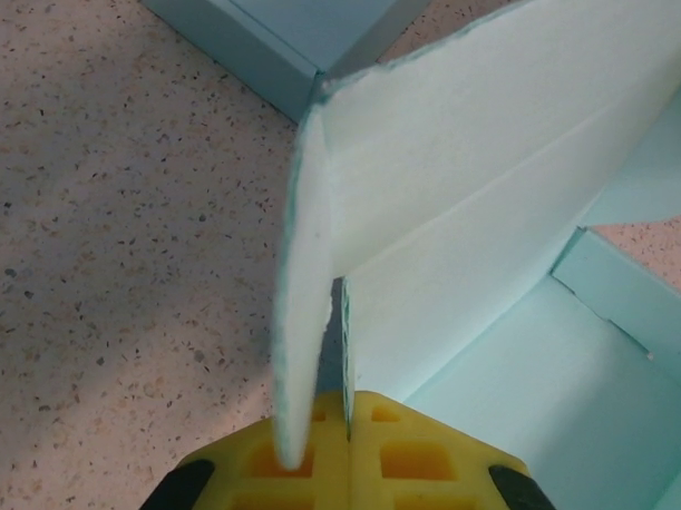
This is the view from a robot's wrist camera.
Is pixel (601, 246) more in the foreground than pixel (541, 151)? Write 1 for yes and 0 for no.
0
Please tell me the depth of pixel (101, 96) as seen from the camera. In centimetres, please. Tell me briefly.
20.5 cm.
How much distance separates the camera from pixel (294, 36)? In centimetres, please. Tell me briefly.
18.9 cm, roughly.
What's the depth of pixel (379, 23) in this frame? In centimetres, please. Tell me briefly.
20.6 cm from the camera.
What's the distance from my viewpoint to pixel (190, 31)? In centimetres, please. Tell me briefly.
Pixel (190, 31) sits about 21.4 cm away.
